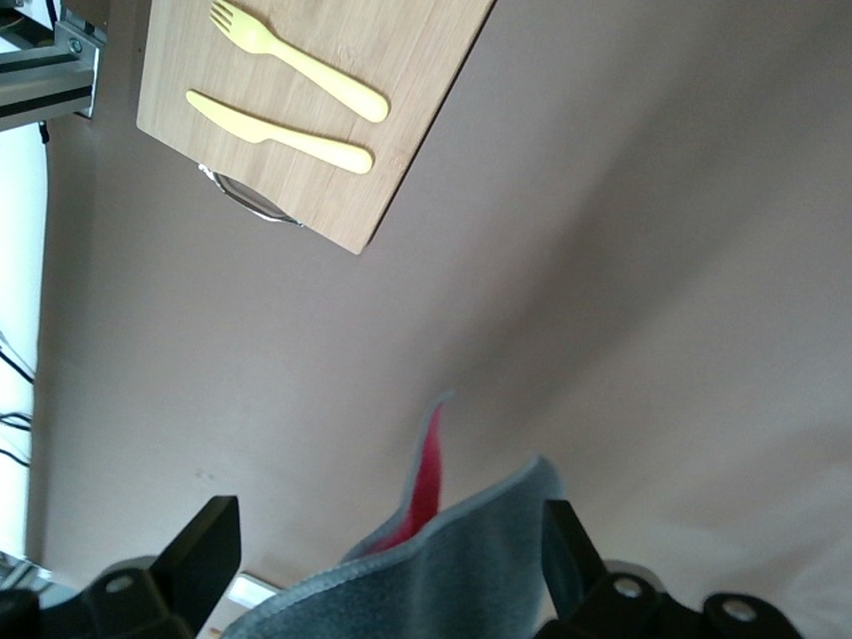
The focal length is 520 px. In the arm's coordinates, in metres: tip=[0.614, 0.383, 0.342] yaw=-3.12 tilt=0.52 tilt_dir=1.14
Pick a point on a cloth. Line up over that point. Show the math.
Cloth: pixel (453, 566)
Going straight down, the gripper lands at: (507, 179)
Error right in the image ≈ 0.019 m (measured parallel to the ground, though from here the point appears left of the landing spot)
Error up in the image ≈ -0.031 m
Image right, in the arm's axes = (cos(yaw), sin(yaw)) = (cos(-3.12), sin(-3.12)) = (-1.000, -0.022)
Image up, in the arm's axes = (-sin(yaw), cos(yaw)) = (0.022, -1.000)
Move = error right × image right + error up × image up = 0.019 × (-1.000, -0.022) + (-0.031) × (0.022, -1.000) = (-0.020, 0.031) m
New position = tip + move = (0.614, 0.383) + (-0.020, 0.031) = (0.594, 0.414) m
Length of the move = √((-0.020)² + 0.031²) = 0.037 m
Lined up before moving (within 0.02 m)? 0.037 ≥ 0.02, so no
